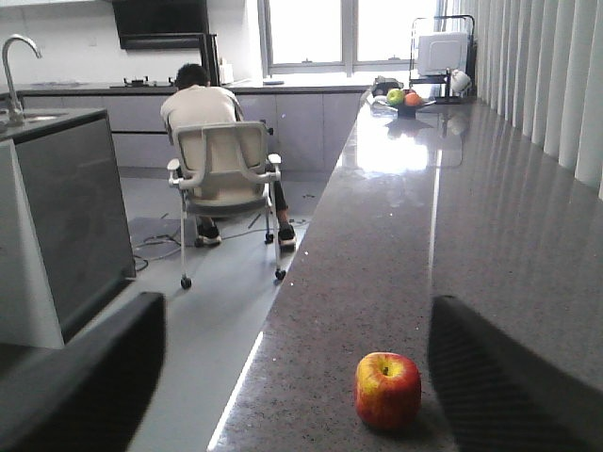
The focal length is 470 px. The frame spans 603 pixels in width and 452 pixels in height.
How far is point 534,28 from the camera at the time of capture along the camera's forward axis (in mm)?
1677

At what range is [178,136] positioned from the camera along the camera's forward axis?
214.5cm

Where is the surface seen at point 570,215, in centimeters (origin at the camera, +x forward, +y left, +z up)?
(102.6, -59.2, -0.7)

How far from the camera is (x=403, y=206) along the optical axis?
1112 millimetres

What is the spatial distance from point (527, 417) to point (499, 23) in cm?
252.4

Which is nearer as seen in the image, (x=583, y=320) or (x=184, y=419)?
(x=583, y=320)

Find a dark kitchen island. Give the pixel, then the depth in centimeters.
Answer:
[66, 217], 204.0 centimeters

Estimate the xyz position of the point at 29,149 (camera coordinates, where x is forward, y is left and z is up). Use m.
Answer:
(1.813, 1.043, 0.243)

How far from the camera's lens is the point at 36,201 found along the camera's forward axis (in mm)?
1856

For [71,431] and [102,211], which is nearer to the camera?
[71,431]

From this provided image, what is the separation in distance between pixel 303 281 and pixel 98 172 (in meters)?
1.77

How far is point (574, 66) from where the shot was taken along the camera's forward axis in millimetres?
1270

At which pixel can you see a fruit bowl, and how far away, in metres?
(404, 99), 2.255 metres

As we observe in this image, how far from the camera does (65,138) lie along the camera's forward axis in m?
2.01

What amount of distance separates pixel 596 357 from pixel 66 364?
0.66m

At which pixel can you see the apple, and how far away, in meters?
[386,390], 0.459 meters

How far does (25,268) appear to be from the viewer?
190.5 cm

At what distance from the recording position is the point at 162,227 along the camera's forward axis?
3360 millimetres

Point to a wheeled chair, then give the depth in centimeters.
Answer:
(224, 180), 231.5 centimeters

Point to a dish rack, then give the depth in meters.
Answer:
[442,52], 2.989 meters

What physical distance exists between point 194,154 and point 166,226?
1320 millimetres
